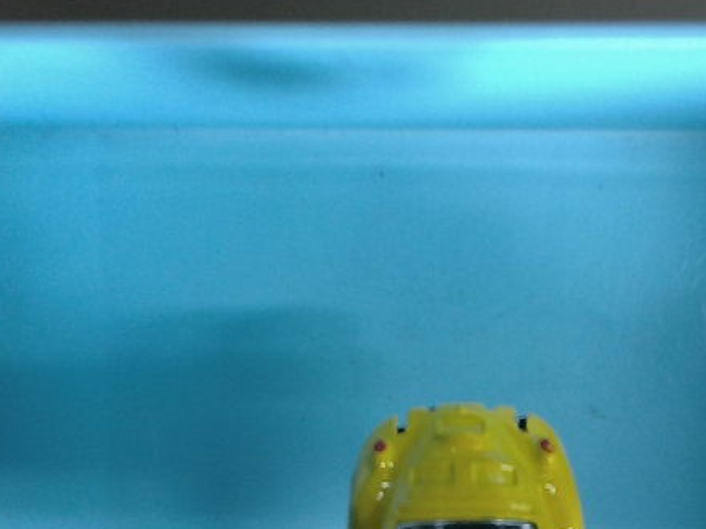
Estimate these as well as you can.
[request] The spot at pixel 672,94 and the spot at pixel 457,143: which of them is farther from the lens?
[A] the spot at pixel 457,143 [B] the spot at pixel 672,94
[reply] [A] the spot at pixel 457,143
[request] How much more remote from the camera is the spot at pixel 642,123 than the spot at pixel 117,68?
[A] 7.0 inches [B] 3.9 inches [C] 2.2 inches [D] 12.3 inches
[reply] [C] 2.2 inches
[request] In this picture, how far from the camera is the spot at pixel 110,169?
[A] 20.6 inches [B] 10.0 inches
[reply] [B] 10.0 inches
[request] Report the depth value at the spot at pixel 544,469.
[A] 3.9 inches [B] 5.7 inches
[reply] [B] 5.7 inches
